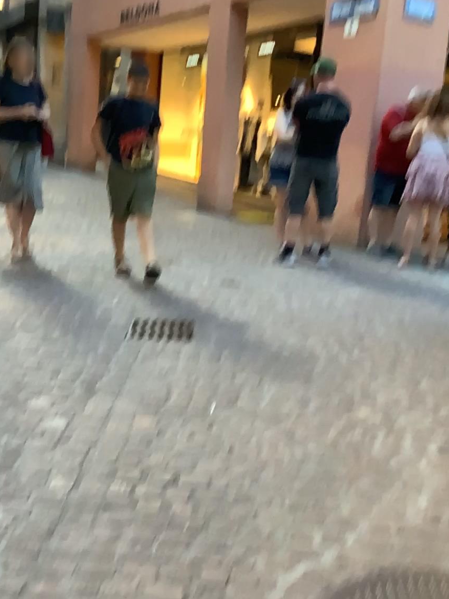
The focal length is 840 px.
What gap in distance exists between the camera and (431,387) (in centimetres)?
406

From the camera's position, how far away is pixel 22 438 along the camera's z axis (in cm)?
306

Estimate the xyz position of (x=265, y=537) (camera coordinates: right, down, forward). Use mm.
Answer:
(125, 712, 2475)

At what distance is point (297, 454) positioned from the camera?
10.3 feet

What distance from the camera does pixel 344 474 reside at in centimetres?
297

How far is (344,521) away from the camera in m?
2.61

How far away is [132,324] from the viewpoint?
491 centimetres

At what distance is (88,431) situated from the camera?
10.6 feet

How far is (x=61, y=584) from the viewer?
2.14 metres

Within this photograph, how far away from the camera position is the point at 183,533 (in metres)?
2.47
